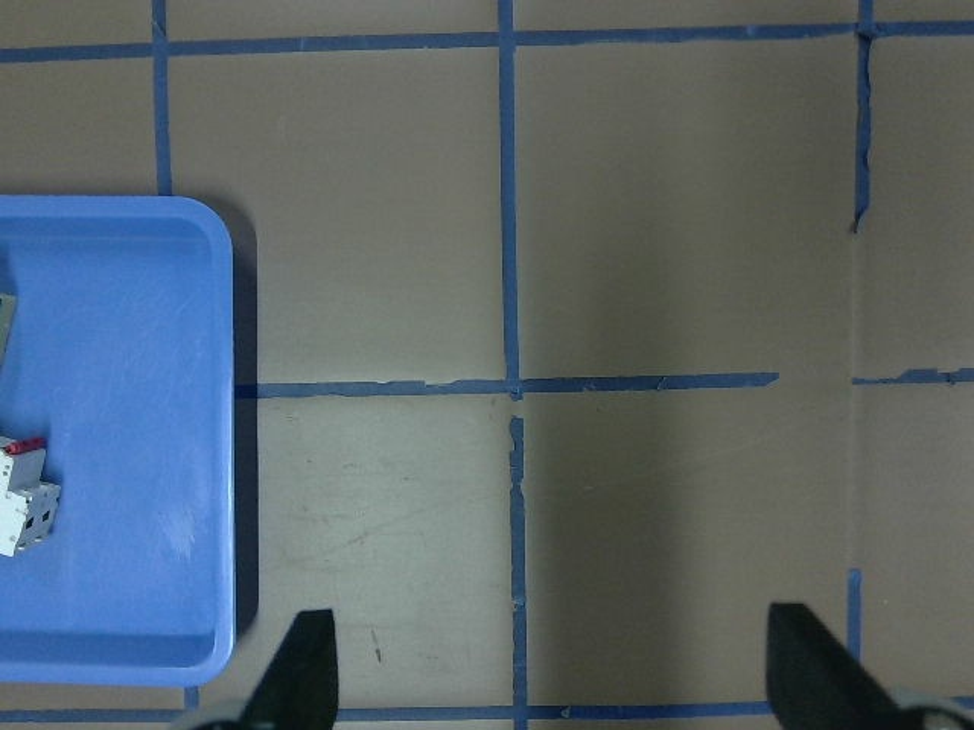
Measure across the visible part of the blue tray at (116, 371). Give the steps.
True span ≈ 33.3 cm
Opposite edges: (117, 198), (117, 683)
Apparent span = 683 − 198 = 485 px
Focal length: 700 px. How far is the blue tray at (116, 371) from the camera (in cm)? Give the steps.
Distance from the camera = focal length × true span / apparent span = 700 × 33.3 / 485 = 48.1 cm
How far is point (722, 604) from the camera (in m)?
0.505
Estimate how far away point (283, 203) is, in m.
0.490
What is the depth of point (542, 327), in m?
0.494
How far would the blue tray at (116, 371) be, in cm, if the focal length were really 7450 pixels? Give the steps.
Distance from the camera = focal length × true span / apparent span = 7450 × 33.3 / 485 = 511.5 cm
